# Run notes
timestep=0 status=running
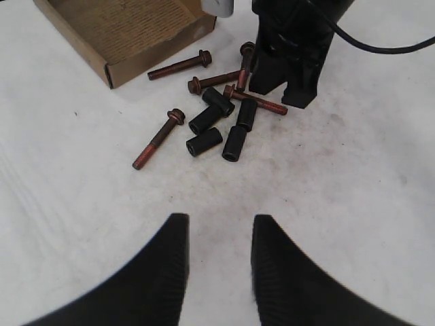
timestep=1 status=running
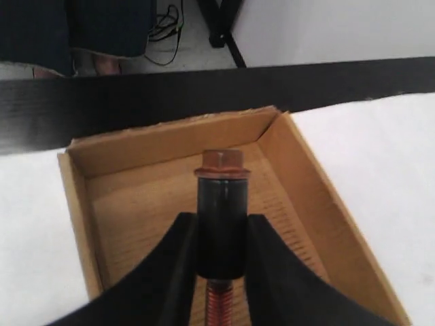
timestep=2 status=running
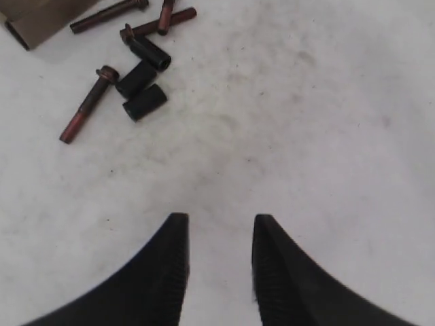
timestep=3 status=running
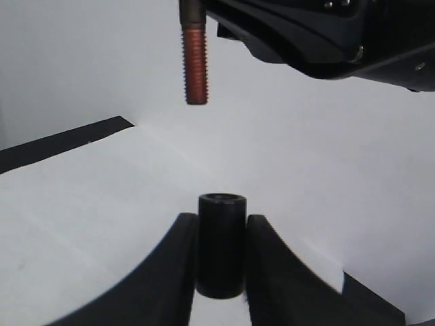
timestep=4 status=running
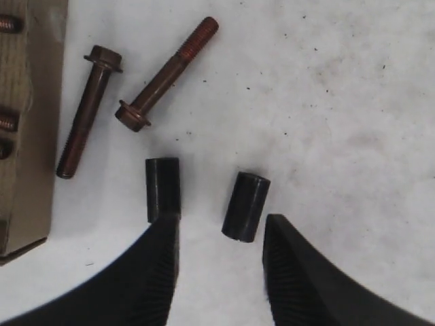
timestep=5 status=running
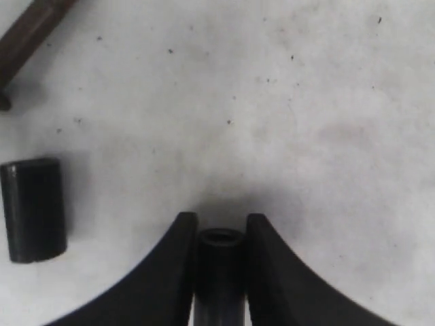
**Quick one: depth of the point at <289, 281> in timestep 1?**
7.5 centimetres

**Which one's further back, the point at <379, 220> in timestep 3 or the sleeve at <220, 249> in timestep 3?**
The point at <379, 220> in timestep 3

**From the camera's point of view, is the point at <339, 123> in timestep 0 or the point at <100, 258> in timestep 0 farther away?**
The point at <339, 123> in timestep 0

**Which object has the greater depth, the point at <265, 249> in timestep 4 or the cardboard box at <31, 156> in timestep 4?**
The cardboard box at <31, 156> in timestep 4

